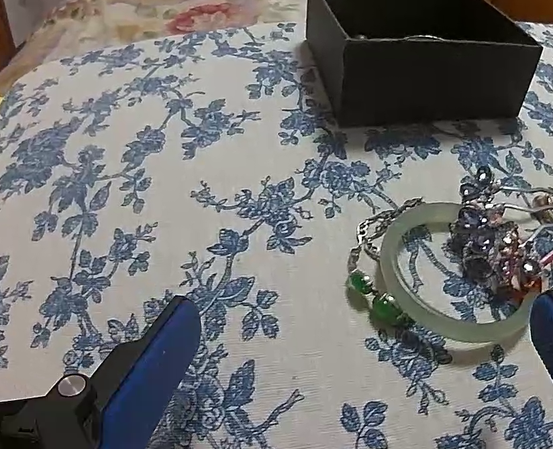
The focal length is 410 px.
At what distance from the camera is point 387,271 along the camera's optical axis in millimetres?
157

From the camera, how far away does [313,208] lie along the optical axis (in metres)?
0.194

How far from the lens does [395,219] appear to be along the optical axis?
0.182 meters

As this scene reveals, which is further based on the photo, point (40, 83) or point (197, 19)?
point (197, 19)

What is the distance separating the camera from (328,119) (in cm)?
23.9

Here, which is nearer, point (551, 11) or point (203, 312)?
point (203, 312)

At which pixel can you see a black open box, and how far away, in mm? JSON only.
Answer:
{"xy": [435, 72], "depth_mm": 204}

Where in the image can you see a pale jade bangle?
(451,332)

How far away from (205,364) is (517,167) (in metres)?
0.193

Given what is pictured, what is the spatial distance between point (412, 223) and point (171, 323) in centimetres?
11.9

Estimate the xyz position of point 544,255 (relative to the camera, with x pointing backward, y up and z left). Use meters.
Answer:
(-0.166, -0.018, -0.125)

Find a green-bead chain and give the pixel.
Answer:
(370, 295)

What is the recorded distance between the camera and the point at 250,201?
0.199 m

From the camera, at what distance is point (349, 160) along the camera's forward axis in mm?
214

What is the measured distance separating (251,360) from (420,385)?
6.2cm

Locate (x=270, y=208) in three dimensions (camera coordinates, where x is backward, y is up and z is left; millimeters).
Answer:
(-195, 7, 3)

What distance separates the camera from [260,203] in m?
0.198

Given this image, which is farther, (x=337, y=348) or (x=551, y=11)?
(x=551, y=11)

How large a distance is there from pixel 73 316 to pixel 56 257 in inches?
1.42

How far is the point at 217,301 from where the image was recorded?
0.165 metres
